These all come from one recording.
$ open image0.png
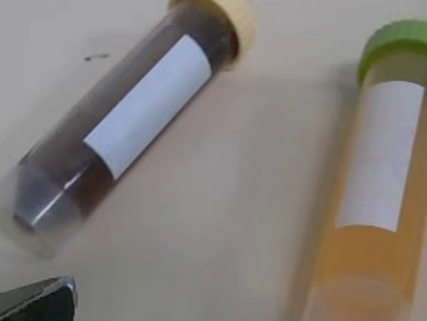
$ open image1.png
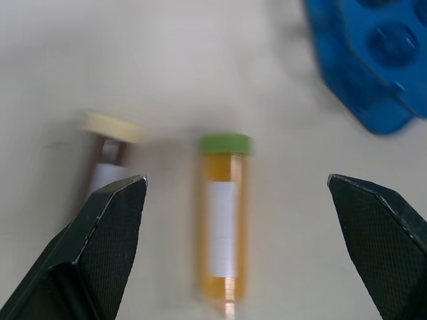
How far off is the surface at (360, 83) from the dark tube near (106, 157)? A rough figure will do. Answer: Straight-line distance, the dark tube near (106, 157) to the surface at (360, 83): 166mm.
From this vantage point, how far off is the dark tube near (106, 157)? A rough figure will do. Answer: The photo places the dark tube near (106, 157) at a depth of 158mm.
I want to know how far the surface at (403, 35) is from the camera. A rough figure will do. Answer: The surface at (403, 35) has a depth from the camera of 141mm.
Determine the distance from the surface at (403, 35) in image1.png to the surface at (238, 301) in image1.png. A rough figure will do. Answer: A string stretched from the surface at (403, 35) in image1.png to the surface at (238, 301) in image1.png would measure 177mm.
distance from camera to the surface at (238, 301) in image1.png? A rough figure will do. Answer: The z-distance from the camera to the surface at (238, 301) in image1.png is 156mm.
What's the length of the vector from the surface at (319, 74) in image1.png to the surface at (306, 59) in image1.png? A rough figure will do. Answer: In the real scene, the surface at (319, 74) in image1.png and the surface at (306, 59) in image1.png are separated by 14mm, point to point.
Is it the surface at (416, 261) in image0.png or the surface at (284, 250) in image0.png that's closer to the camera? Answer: From the camera's viewpoint, the closer of the surface at (416, 261) in image0.png and the surface at (284, 250) in image0.png is the surface at (416, 261) in image0.png.
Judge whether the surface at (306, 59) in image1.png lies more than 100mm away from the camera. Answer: yes
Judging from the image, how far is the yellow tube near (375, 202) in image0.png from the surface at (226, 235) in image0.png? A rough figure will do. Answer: As the crow flies, the yellow tube near (375, 202) in image0.png to the surface at (226, 235) in image0.png is 52mm.
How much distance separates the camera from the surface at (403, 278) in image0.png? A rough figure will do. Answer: The camera is separated from the surface at (403, 278) in image0.png by 156mm.
